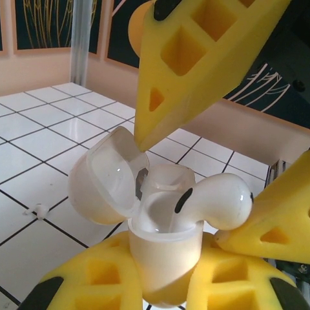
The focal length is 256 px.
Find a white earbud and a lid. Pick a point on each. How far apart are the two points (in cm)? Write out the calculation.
White earbud: pixel (217, 200), depth ≈ 6.4 cm
Lid: pixel (100, 187), depth ≈ 6.3 cm
Gap across the image ≈ 2.9 cm
Depth gap = 6.4 - 6.3 = 0.1 cm
Distance = √(gap across the image² + depth gap²) = √(2.9² + 0.1²) = 2.9 cm
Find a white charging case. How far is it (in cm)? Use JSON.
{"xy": [154, 248], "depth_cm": 6.4}
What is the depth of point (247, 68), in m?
0.100
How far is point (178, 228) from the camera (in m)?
0.069
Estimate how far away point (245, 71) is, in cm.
10.1
